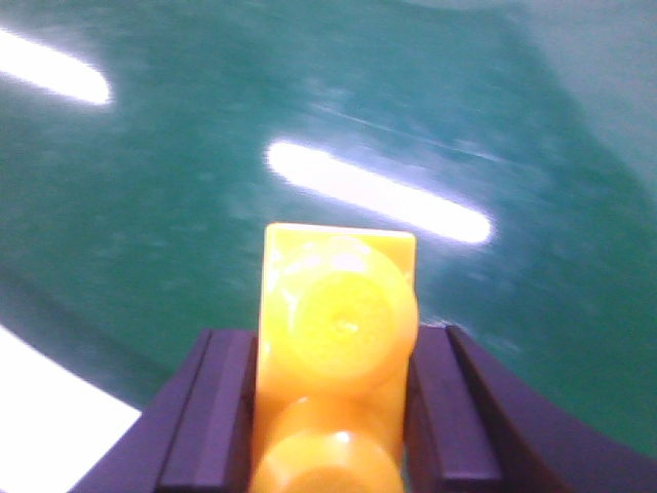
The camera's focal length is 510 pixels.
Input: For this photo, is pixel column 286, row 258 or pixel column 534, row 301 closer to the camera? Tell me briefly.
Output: The nearer one is pixel column 286, row 258.
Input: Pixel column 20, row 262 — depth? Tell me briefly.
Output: Depth: 34.0 centimeters.
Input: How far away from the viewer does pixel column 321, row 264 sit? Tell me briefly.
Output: Looks like 10.6 centimeters.
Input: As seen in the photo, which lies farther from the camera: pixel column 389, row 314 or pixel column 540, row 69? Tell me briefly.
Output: That's pixel column 540, row 69.
